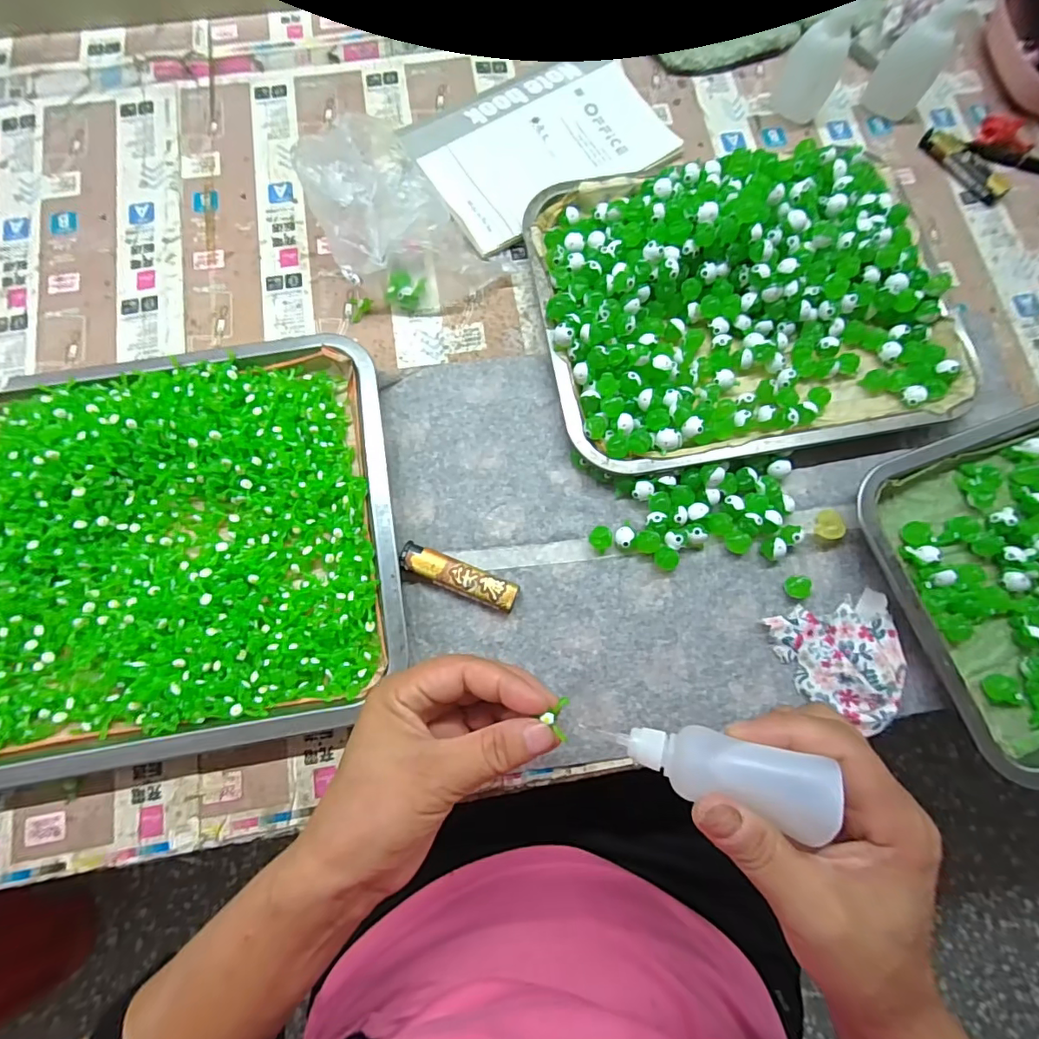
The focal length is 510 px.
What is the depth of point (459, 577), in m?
0.326
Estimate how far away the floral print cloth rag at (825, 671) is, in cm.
32.4
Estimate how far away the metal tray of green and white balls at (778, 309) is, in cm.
36.5
